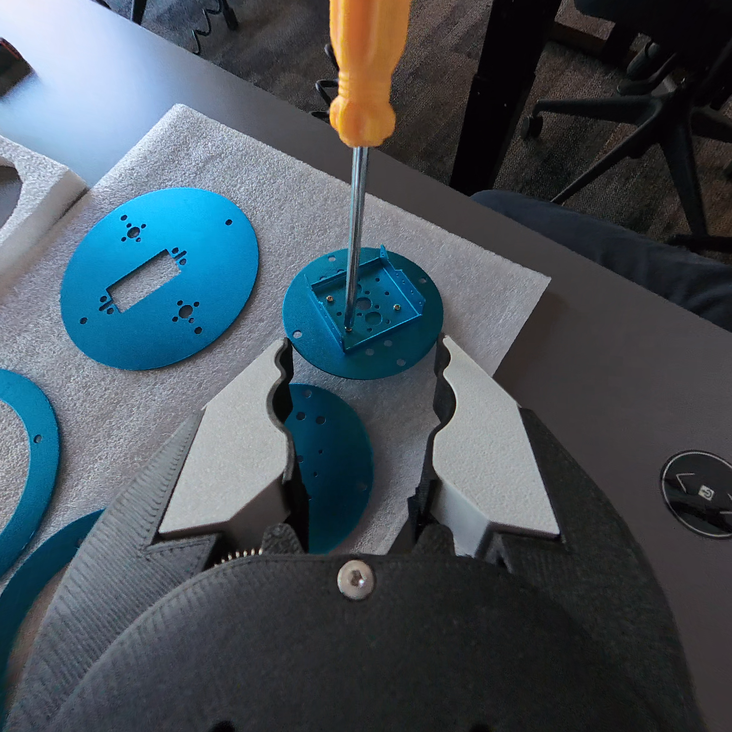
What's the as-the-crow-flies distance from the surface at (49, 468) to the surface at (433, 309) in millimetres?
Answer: 208
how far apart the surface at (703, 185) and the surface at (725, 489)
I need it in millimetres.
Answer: 1366
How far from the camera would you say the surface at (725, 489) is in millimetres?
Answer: 131
